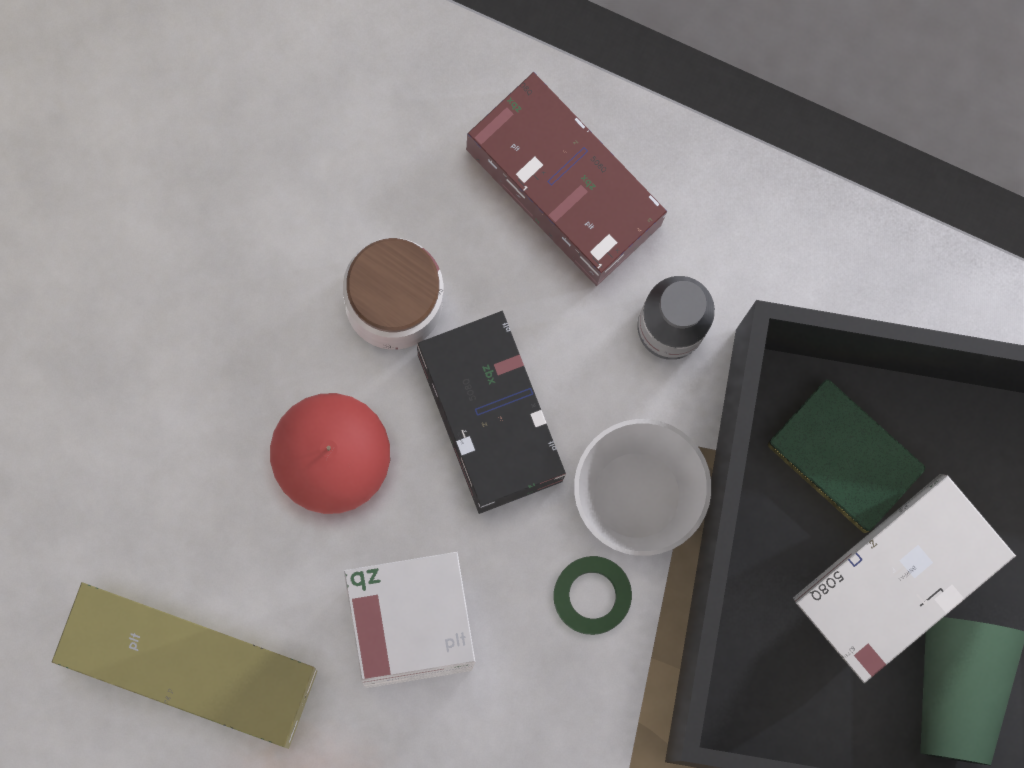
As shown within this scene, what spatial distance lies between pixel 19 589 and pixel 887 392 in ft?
1.992

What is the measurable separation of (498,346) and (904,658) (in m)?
0.353

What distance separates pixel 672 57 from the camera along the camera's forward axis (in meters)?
3.739

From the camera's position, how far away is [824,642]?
9.014 feet

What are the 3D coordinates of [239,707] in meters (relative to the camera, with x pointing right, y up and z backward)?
(-0.179, -0.212, -2.645)

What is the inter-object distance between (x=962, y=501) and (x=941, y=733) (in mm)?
167

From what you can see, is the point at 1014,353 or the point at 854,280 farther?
the point at 854,280

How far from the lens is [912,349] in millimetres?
2636

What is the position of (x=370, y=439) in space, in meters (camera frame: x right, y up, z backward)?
(-0.094, -0.037, -2.692)

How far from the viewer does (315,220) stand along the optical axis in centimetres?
277.2

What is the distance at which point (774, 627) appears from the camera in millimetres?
2748

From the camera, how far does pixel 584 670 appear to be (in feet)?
9.008

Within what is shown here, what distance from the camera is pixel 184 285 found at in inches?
108.89

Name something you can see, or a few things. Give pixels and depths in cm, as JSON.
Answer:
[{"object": "cup", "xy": [967, 688], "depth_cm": 268.4}, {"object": "box", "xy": [410, 620], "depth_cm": 254.8}]

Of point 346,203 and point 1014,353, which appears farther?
point 346,203

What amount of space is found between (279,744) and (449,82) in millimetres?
478

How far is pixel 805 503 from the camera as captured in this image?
275.7 cm
